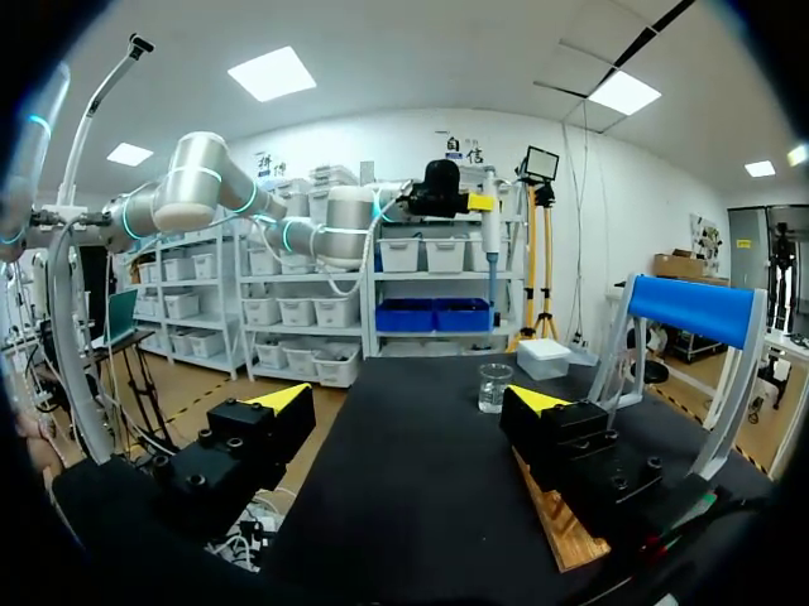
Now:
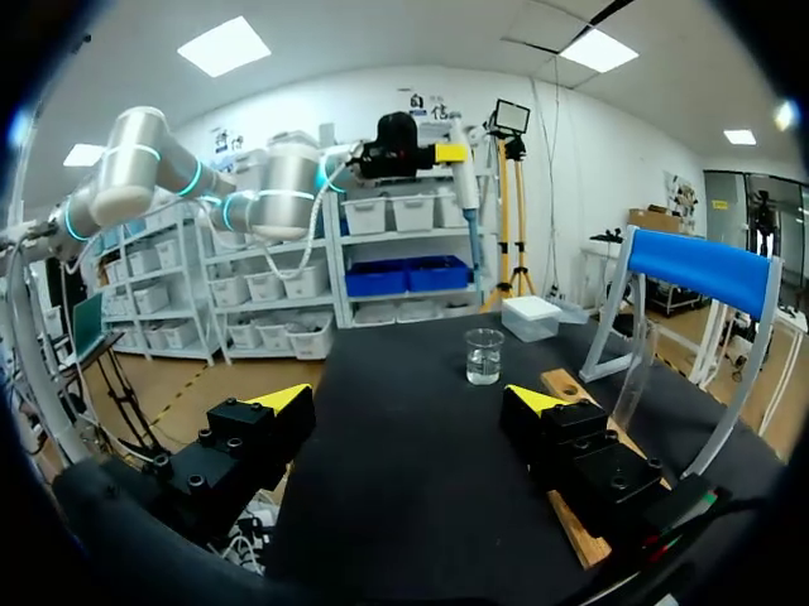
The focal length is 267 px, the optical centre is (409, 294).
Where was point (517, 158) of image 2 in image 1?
[546, 205]
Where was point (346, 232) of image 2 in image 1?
[380, 269]
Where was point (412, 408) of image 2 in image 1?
[426, 427]
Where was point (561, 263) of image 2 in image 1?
[586, 310]
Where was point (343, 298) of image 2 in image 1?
[371, 331]
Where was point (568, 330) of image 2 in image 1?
[577, 371]
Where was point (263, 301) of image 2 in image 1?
[293, 325]
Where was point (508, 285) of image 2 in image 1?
[532, 331]
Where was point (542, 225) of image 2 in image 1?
[569, 271]
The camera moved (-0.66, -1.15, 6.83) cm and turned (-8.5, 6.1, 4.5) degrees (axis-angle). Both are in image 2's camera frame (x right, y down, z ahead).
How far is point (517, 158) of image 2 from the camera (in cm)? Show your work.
In image 1: (546, 205)
Lens distortion: too large to triangulate
Depth ≈ 174.3 cm
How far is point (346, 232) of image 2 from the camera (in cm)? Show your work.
In image 1: (380, 269)
Lens distortion: small
Corrected for the turn = (380, 269) rotated by (8.5, -6.1, -4.5) degrees = (346, 231)
Disparity in y = 231 - 232 = -1 px, too small to triangulate
Depth ≈ 179.8 cm
